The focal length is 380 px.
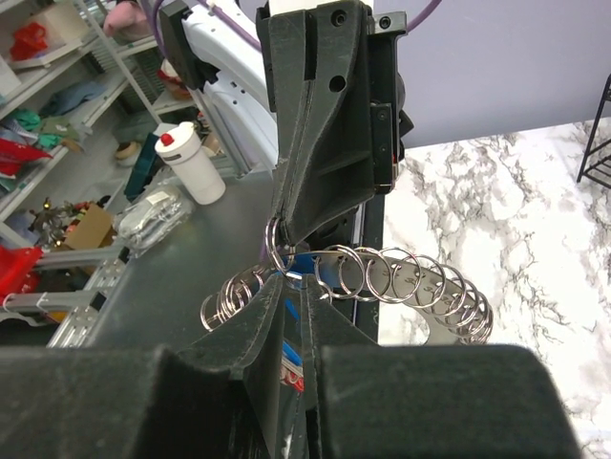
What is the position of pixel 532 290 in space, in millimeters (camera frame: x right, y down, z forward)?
(293, 77, 486)

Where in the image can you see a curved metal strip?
(420, 276)

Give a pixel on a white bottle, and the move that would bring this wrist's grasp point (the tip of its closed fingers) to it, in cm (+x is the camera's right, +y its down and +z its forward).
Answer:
(196, 163), offset (-22.5, -16.1, 62.6)

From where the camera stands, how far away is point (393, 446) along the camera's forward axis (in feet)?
0.095

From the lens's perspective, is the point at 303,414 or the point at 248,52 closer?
the point at 248,52

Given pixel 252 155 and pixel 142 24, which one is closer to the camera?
pixel 252 155

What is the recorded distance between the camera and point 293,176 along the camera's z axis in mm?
166

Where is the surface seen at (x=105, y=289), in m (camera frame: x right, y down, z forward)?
(-0.416, 0.118, 0.765)

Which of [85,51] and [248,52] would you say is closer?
[248,52]

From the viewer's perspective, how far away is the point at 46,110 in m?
2.311

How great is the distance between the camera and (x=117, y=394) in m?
0.032

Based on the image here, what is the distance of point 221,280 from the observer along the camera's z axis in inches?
26.61

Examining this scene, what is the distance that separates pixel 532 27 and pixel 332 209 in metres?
0.614

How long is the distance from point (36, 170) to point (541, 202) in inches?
84.24

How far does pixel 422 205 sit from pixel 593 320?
29.3 cm

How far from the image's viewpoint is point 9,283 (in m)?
0.818

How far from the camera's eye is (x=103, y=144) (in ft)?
8.740

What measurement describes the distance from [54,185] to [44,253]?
1700 mm

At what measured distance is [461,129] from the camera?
0.742 meters
